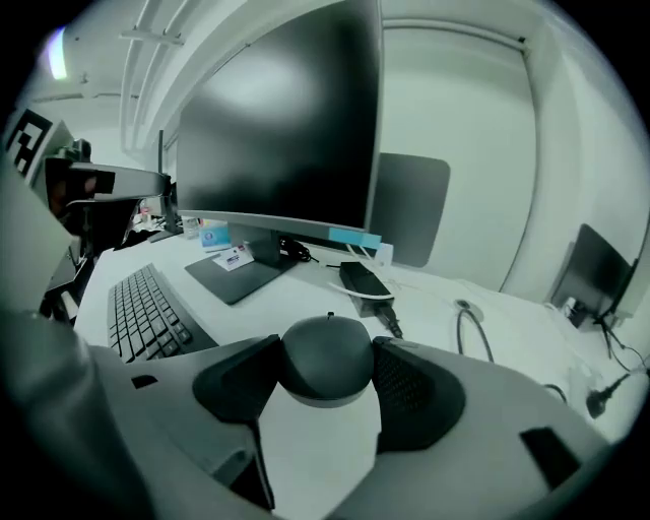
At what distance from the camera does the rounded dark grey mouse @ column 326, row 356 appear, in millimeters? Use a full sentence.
From the lens, the rounded dark grey mouse @ column 326, row 356 is about 82 millimeters away.

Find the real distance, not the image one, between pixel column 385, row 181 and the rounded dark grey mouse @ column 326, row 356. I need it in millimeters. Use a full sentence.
The distance separating pixel column 385, row 181 and the rounded dark grey mouse @ column 326, row 356 is roughly 317 millimeters.

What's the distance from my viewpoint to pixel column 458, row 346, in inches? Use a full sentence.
From the viewpoint of this photo, pixel column 458, row 346 is 5.4 inches away.

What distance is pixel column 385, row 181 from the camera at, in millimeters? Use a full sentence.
The estimated depth of pixel column 385, row 181 from the camera is 280 millimeters.

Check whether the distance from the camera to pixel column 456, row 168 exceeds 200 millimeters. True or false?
True.

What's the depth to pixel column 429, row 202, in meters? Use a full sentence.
From the viewpoint of this photo, pixel column 429, row 202 is 0.260 meters away.

